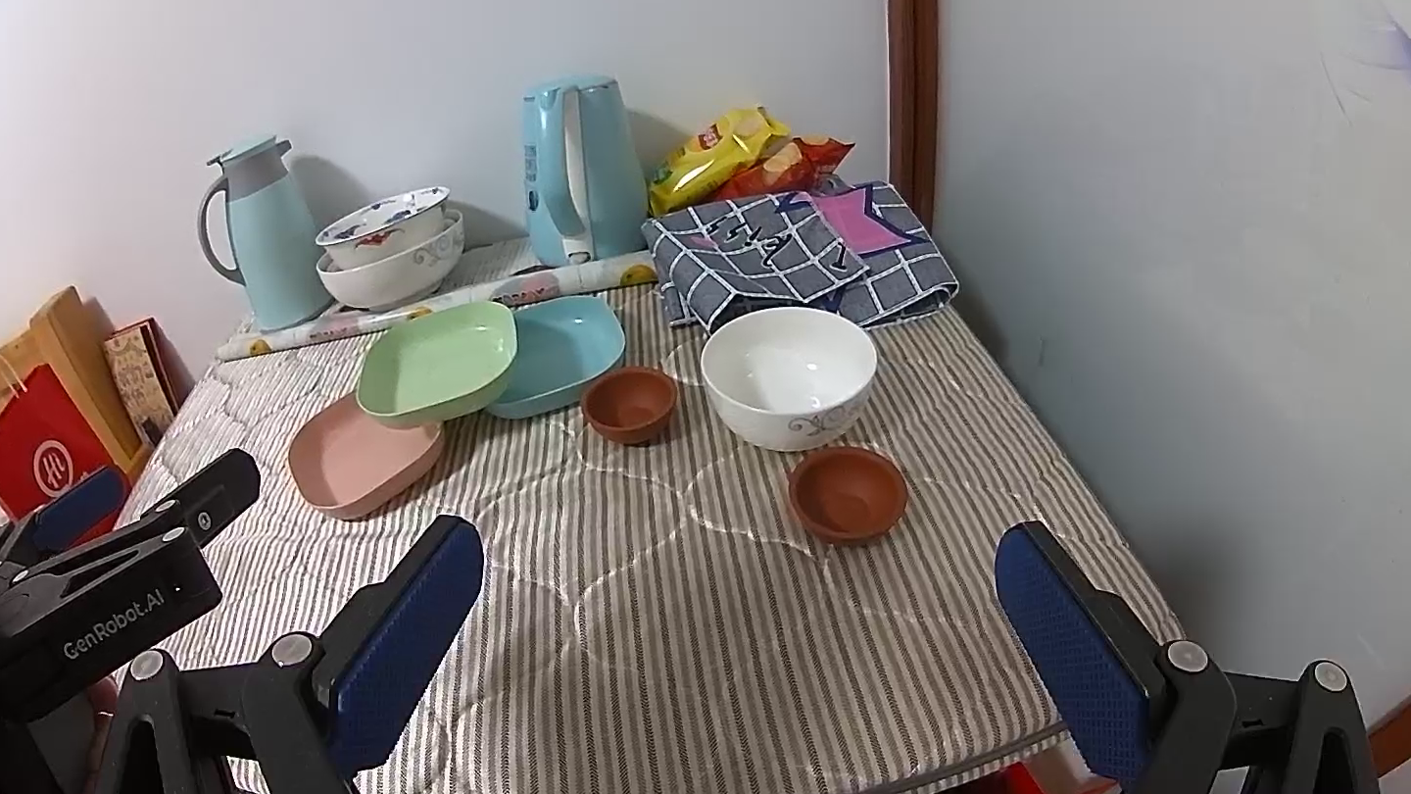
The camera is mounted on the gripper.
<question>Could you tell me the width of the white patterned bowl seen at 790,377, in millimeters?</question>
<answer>118 millimeters or so.</answer>
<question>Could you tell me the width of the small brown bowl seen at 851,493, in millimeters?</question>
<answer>71 millimeters or so.</answer>
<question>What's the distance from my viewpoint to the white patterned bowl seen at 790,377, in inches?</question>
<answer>I'd say 18.1 inches.</answer>
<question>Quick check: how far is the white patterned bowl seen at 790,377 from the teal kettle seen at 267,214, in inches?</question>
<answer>roughly 25.7 inches</answer>
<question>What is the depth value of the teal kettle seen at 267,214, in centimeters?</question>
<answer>I'd say 55.5 centimeters.</answer>
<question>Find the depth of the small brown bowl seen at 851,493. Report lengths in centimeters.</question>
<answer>About 37.3 centimeters.</answer>
